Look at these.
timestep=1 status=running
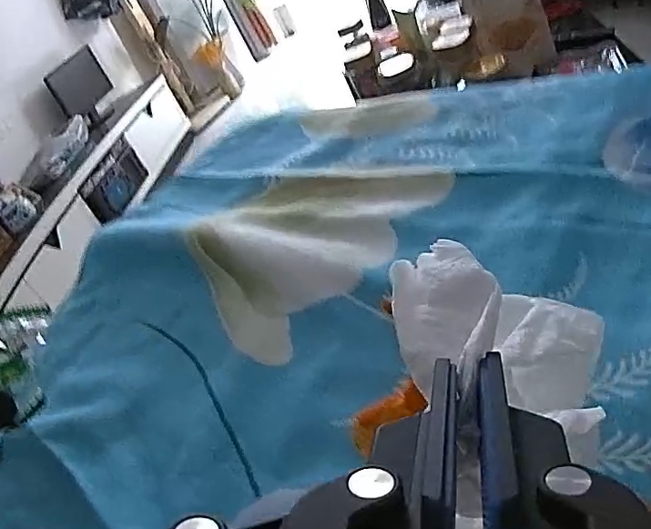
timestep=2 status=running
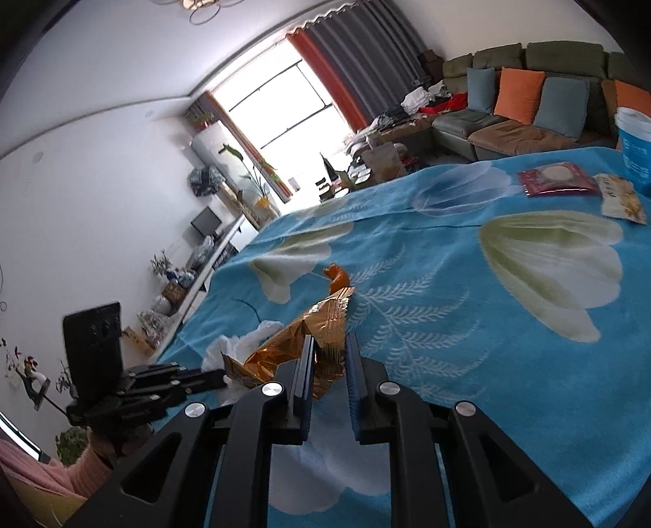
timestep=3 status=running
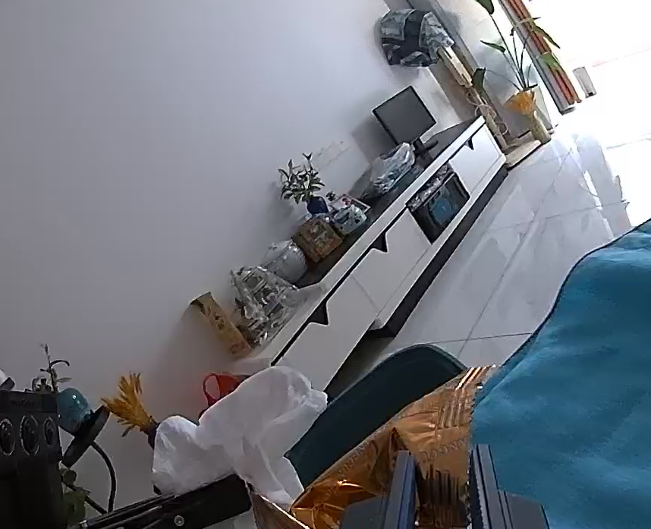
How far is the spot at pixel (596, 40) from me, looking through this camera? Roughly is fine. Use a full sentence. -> From where the picture was taken, the spot at pixel (596, 40) is about 3.0 metres away.
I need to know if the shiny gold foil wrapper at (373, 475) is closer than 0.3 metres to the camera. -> yes
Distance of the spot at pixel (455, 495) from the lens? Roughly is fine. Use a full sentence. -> As far as I can tell, the spot at pixel (455, 495) is 0.1 metres from the camera.
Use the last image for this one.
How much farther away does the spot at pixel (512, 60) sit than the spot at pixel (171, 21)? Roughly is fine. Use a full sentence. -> Relative to the spot at pixel (171, 21), the spot at pixel (512, 60) is further back by 0.8 metres.
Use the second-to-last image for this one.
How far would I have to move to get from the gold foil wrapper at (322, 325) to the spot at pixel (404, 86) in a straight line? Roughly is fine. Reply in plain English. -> Straight-line distance, the gold foil wrapper at (322, 325) to the spot at pixel (404, 86): 3.7 metres.
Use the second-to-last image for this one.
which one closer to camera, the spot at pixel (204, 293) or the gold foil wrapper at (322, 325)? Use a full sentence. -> Comparing the spot at pixel (204, 293) with the gold foil wrapper at (322, 325), the nearer to the camera is the gold foil wrapper at (322, 325).
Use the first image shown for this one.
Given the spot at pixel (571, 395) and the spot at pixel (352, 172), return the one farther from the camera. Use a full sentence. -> Between the spot at pixel (571, 395) and the spot at pixel (352, 172), the object deeper in the scene is the spot at pixel (352, 172).
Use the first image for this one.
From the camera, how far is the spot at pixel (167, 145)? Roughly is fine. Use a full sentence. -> The image puts the spot at pixel (167, 145) at a depth of 2.7 metres.
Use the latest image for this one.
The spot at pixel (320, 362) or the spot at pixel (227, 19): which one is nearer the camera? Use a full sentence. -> Weighing the spot at pixel (320, 362) against the spot at pixel (227, 19) for camera distance, the nearer is the spot at pixel (320, 362).
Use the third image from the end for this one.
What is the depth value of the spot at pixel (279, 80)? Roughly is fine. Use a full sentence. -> The image puts the spot at pixel (279, 80) at a depth of 3.0 metres.
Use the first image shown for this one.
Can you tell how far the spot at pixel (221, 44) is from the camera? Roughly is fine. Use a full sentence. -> The camera is separated from the spot at pixel (221, 44) by 3.1 metres.
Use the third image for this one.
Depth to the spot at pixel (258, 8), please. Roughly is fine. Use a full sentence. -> Along the camera's viewing axis, the spot at pixel (258, 8) is 2.2 metres out.
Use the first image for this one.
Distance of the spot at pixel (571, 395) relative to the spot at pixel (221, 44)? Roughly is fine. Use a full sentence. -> The distance separating the spot at pixel (221, 44) and the spot at pixel (571, 395) is roughly 3.3 metres.
